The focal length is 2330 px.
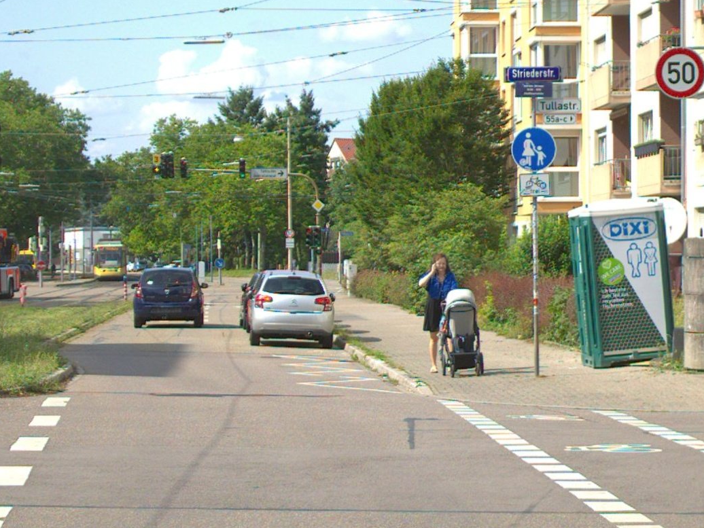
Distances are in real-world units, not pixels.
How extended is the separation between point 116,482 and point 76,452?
7.99 feet

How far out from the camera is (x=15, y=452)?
18479 mm

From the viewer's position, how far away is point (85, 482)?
1598 centimetres

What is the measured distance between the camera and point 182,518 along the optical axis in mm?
13815

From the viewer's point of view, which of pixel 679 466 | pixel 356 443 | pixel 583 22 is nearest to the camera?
pixel 679 466

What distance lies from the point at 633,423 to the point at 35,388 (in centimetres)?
702

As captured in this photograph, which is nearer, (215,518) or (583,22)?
(215,518)

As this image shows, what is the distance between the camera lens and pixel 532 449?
19254mm

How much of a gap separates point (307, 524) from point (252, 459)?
184 inches

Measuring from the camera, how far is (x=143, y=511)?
1408cm

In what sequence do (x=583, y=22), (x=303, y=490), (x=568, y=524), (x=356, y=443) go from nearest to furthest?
(x=568, y=524), (x=303, y=490), (x=356, y=443), (x=583, y=22)

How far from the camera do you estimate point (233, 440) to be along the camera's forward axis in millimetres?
20269

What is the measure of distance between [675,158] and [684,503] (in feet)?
148

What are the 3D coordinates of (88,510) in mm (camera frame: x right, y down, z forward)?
(-1600, 1486, 14128)

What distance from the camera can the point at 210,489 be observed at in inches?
612

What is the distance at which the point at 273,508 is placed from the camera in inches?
560

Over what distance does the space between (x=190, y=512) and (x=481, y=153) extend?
65871 mm

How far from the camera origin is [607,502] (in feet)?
48.8

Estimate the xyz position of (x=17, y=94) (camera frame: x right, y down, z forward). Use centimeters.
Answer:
(-388, -195, 2714)

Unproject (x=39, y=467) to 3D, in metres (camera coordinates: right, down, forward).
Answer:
(-2.27, 1.47, 16.98)

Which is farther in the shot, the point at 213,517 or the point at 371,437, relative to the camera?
the point at 371,437

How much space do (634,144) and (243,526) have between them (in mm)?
56914

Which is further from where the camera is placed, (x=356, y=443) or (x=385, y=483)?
(x=356, y=443)
